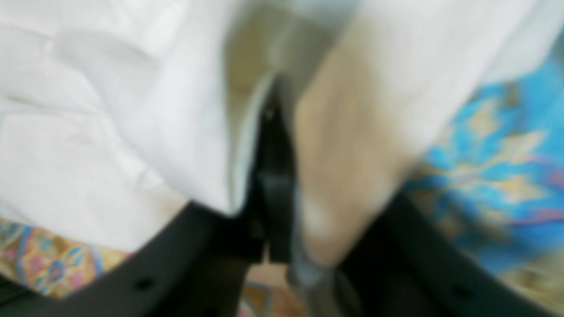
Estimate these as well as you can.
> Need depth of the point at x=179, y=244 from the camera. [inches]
~2.9in
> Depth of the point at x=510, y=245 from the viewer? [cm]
~14.6cm
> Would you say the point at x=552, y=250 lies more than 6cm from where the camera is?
Yes
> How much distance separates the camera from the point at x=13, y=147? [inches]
~8.6in
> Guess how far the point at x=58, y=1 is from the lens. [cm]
~18.4cm
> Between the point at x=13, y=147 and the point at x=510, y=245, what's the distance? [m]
~0.276m
